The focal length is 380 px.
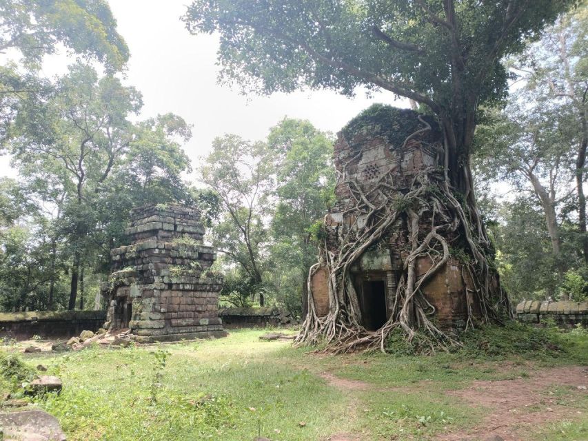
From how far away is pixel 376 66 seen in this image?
34.1 feet

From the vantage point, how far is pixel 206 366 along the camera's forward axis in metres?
7.39

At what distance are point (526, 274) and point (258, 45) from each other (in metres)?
16.9

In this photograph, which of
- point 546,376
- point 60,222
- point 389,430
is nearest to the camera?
point 389,430

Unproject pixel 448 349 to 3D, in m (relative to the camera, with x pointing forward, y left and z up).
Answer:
(7.84, -3.19, -2.66)

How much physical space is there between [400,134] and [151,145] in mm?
12125

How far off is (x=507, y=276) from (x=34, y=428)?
2281 centimetres

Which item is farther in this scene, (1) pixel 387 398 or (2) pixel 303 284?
(2) pixel 303 284

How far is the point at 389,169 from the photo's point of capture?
1097 centimetres

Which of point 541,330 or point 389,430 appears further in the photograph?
point 541,330

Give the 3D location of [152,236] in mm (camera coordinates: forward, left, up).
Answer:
(13242, 4930, -565)

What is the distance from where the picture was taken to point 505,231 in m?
20.3

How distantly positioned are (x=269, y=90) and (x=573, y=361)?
9788 mm

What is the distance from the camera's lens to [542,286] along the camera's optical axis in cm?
1942

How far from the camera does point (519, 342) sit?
7.88 m

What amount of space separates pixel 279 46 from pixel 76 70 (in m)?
11.8

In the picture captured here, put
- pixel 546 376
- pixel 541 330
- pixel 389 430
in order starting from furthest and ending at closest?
pixel 541 330 → pixel 546 376 → pixel 389 430

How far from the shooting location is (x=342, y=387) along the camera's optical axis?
18.8ft

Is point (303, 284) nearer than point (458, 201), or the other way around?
point (458, 201)

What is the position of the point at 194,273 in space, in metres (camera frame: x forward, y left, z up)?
(13.33, 3.49, -1.88)

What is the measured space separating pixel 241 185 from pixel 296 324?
10.7 metres

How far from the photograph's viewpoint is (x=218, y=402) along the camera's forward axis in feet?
14.7

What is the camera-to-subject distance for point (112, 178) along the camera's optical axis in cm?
1941
